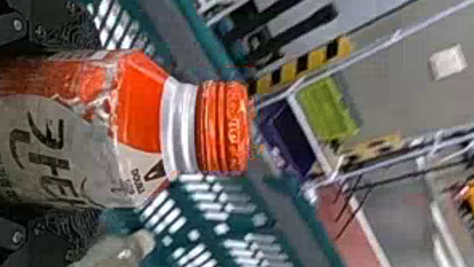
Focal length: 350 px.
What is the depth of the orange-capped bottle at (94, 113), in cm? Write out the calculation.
True size ≈ 6.3 cm
Edge pixels: (94, 52), (94, 206)
Size in pixels = 206 − 52 = 154 px
Depth = focal length × true size ÷ size in pixels = 350 × 6.3 ÷ 154 = 14.3 cm
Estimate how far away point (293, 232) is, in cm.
35.9
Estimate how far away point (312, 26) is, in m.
1.50
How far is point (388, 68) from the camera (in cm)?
188.2
